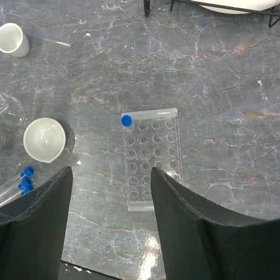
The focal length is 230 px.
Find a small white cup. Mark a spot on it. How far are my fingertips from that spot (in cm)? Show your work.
Where the fingertips would meet: at (111, 171), depth ≈ 14.9 cm
Small white cup: at (12, 38), depth ≈ 35.3 cm
Forward = object depth - fingertip depth = 35.3 - 14.9 = 20.4 cm
Right of the fingertips ≈ -15.6 cm
Down from the fingertips ≈ -17.8 cm
Distance = √(forward² + right² + down²) = √(20.4² + (-15.6)² + (-17.8)²) = 31.2 cm
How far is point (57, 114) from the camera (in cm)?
36.1
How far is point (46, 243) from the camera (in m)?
0.090
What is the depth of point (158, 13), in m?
0.350
